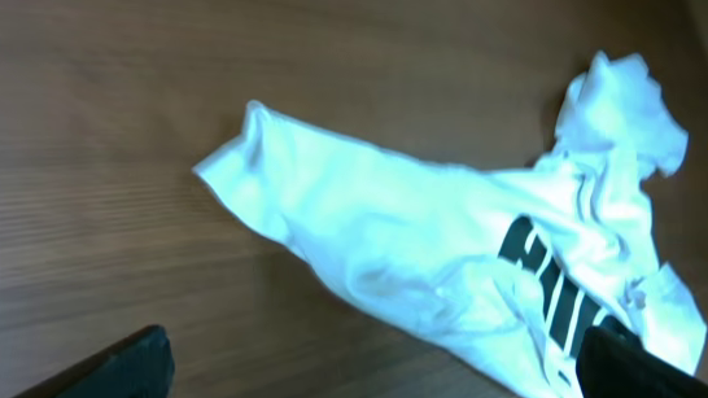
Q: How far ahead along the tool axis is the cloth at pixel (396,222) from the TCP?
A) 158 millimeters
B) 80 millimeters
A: A)
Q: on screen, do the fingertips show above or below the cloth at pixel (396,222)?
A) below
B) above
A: A)
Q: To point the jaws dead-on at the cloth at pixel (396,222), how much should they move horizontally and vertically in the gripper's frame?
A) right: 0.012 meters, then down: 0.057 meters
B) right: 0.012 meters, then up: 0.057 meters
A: A)
